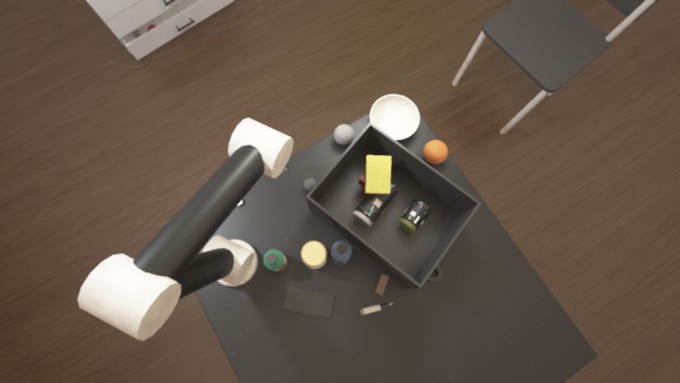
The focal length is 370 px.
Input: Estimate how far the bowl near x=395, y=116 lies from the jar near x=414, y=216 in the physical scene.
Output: Roughly 37.7 cm
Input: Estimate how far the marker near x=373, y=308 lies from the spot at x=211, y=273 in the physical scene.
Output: Roughly 49.9 cm
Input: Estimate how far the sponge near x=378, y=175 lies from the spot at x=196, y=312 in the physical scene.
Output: Roughly 117.2 cm
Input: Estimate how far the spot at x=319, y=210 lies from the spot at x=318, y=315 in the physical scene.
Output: Roughly 31.9 cm
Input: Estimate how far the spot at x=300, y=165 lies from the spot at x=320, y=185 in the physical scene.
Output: Roughly 20.1 cm
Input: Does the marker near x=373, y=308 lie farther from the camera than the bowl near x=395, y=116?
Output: No
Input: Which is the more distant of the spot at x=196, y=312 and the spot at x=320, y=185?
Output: The spot at x=196, y=312
